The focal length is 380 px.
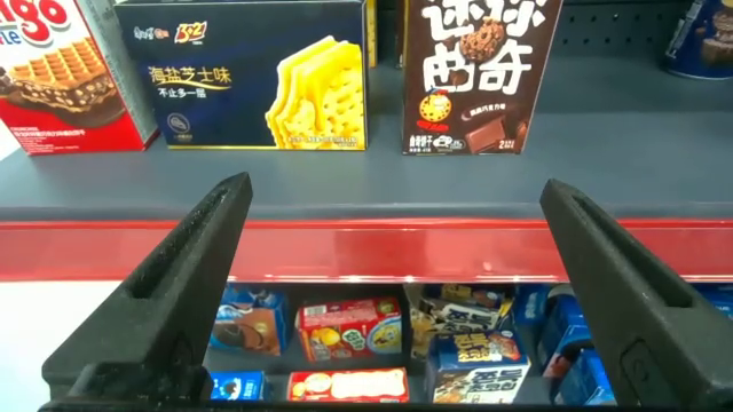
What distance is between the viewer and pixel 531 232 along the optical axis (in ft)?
0.740

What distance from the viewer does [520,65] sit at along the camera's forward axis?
232 mm

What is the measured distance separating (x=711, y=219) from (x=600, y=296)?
209 millimetres

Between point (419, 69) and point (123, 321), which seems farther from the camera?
point (419, 69)

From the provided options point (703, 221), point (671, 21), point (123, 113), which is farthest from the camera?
point (671, 21)

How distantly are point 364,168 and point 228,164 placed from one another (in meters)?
0.102

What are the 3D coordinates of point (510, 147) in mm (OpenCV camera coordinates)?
(105, -45, 274)

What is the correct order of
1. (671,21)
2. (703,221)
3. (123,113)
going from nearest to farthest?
(703,221) → (123,113) → (671,21)

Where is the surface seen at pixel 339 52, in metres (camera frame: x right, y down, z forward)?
(-0.017, -0.098, 0.235)

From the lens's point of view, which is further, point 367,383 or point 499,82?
point 367,383

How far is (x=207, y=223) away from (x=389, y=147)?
8.03 inches

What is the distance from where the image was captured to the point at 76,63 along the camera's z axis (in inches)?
10.02

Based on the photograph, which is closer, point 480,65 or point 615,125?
point 480,65

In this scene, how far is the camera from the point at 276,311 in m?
0.548

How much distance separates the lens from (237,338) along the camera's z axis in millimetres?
575

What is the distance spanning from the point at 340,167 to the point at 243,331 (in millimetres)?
404

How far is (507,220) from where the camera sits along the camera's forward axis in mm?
227

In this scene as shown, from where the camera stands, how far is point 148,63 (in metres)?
0.254

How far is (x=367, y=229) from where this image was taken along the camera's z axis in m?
0.227

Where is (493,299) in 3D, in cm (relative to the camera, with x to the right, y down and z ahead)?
(16.5, 11.8, 48.9)

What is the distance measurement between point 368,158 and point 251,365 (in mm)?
444

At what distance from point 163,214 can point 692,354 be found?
261 millimetres

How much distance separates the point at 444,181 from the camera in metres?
0.252
